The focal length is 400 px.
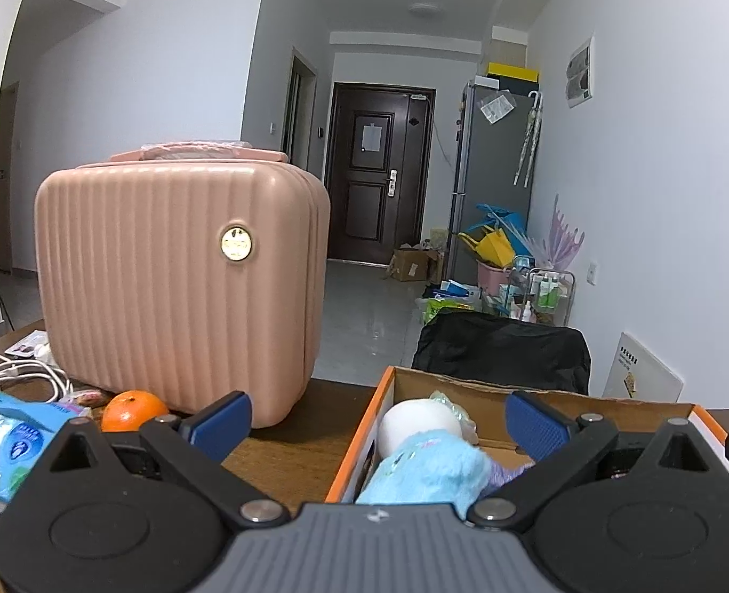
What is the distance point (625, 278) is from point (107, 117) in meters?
3.42

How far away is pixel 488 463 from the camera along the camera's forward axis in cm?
17.6

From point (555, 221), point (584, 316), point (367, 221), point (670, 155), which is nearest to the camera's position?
point (670, 155)

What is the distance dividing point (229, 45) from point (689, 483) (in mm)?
2888

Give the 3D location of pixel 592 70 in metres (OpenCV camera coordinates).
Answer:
(1.126, -1.134, 1.519)

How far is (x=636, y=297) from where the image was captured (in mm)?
1166

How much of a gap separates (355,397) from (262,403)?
13.3 centimetres

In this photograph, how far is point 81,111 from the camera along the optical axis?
2385mm

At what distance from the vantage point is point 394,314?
3.08 meters

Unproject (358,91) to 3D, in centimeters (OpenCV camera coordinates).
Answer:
(-9.1, -237.1, 418.6)

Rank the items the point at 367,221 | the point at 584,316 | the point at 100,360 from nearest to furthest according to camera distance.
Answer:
the point at 100,360 < the point at 584,316 < the point at 367,221

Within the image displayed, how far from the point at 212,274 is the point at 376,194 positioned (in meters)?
4.37

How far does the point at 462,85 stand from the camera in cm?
397.8

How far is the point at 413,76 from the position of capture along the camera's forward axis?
4.02 metres

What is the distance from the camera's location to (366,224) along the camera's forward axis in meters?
4.61

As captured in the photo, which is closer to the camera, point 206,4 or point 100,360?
point 100,360

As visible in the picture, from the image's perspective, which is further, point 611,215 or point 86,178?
point 611,215

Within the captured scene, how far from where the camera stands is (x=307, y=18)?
2971mm

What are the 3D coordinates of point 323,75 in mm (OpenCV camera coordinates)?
(-466, -2401, 3863)

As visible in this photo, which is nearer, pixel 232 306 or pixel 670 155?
pixel 232 306

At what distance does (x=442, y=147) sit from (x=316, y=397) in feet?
14.22

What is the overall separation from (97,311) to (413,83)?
4.52 metres

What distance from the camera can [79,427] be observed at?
0.08 metres
